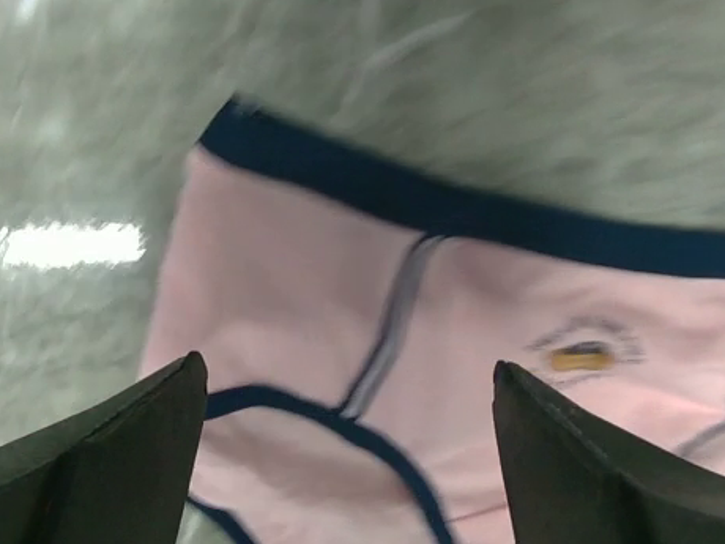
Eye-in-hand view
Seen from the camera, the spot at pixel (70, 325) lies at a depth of 17.9cm.
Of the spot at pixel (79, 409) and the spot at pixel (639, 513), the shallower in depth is the spot at pixel (639, 513).
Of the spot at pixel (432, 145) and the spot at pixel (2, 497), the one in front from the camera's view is the spot at pixel (2, 497).
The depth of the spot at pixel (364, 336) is 19.6cm.
